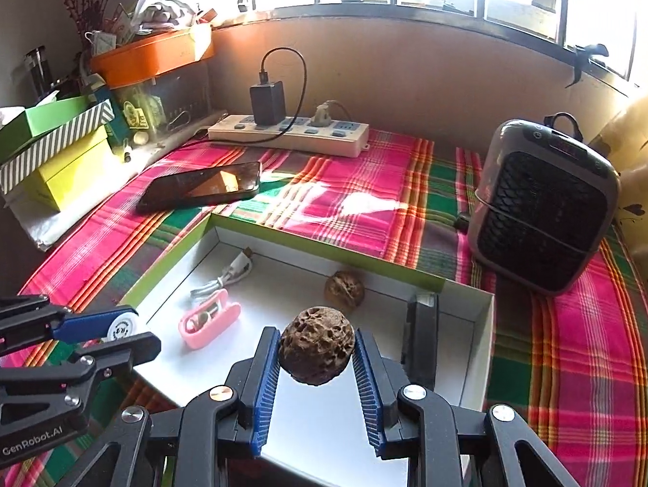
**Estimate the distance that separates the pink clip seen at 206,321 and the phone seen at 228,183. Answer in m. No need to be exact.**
I'd say 0.19 meters.

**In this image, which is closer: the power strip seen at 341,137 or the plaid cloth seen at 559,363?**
That would be the plaid cloth.

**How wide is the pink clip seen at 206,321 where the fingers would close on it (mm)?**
Approximately 25 millimeters.

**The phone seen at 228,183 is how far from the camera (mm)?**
Maybe 334 millimeters.

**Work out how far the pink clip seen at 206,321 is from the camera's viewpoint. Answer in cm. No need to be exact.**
The pink clip seen at 206,321 sits about 20 centimeters away.

